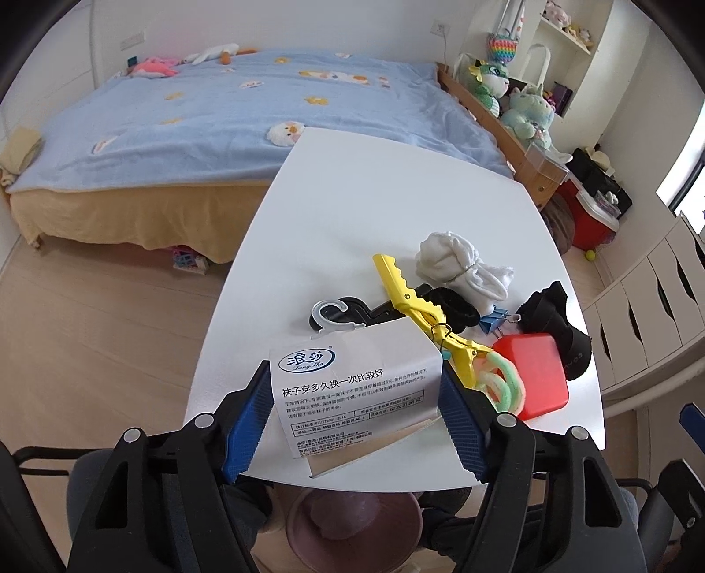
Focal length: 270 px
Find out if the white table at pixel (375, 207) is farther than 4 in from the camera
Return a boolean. True
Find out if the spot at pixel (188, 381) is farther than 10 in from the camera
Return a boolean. True
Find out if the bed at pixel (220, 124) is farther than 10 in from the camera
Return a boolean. True
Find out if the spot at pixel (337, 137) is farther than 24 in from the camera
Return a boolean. False
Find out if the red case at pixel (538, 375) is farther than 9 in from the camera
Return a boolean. False
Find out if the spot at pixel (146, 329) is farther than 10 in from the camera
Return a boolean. True
